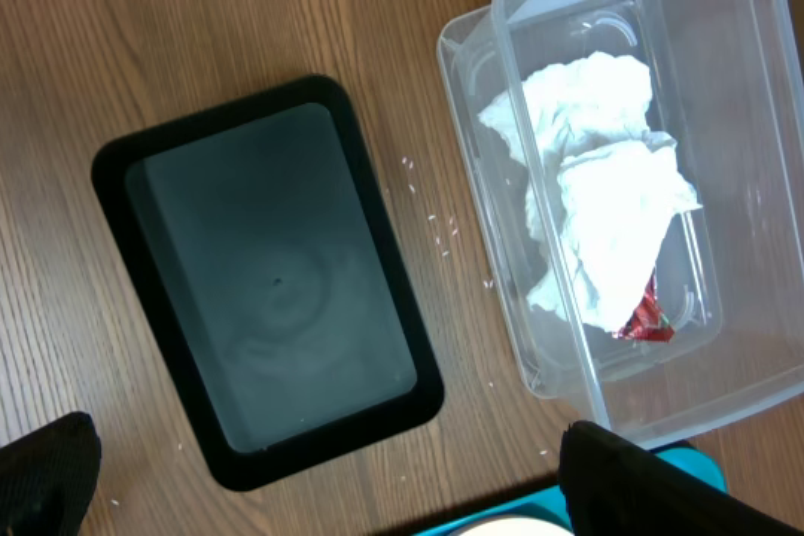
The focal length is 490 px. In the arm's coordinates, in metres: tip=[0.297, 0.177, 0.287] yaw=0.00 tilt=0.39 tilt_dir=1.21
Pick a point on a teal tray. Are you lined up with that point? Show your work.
Teal tray: pixel (541, 505)
Spot straight below the gripper: (278, 277)
Gap right in the image ≈ 0.232 m
Gap up in the image ≈ -0.204 m
Image right, in the arm's axes = (cos(yaw), sin(yaw)) = (cos(0.00), sin(0.00)) = (1.000, 0.000)
Image up, in the arm's axes = (-sin(yaw), cos(yaw)) = (0.000, 1.000)
Move = gap right × image right + gap up × image up = 0.232 × (1.000, 0.000) + (-0.204) × (0.000, 1.000) = (0.232, -0.204) m
Goal = tip + move = (0.297, 0.177) + (0.232, -0.204) = (0.529, -0.027) m
Length of the move = √(0.232² + (-0.204)²) = 0.309 m
Lined up (within 0.02 m)? 0.309 ≥ 0.02, so no
